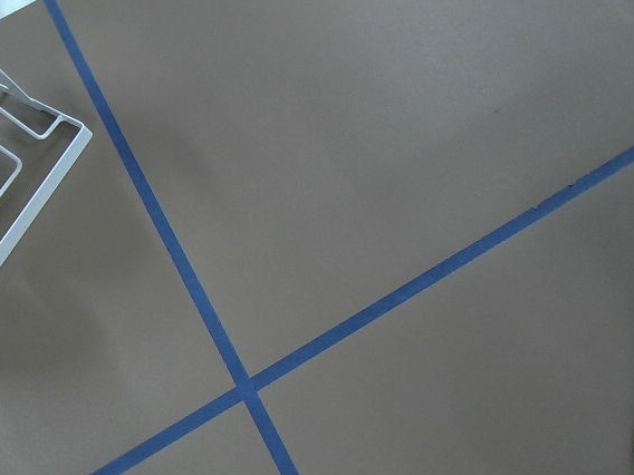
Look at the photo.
1. Can you measure point x=36, y=15 to point x=231, y=280 (cm)?
~31.4 cm
2. Point x=36, y=15 vs point x=422, y=253: how much deeper into the scene is the first (cm)?
~10.6 cm
3. Depth reading at point x=461, y=432 (cm)?
~32.0 cm
4. How far back from the lens is point x=384, y=182 (cm)?
~38.0 cm
5. Depth reading at point x=231, y=280 (cm)?
~36.7 cm
6. Please tell me the depth of point x=209, y=294 as seen from the camera. (in cm)
~36.5 cm
7. what is distance between point x=209, y=294 and point x=422, y=253
(in cm)
~15.2 cm
8. Estimate the camera's range to point x=128, y=366. (in cm)
~35.4 cm
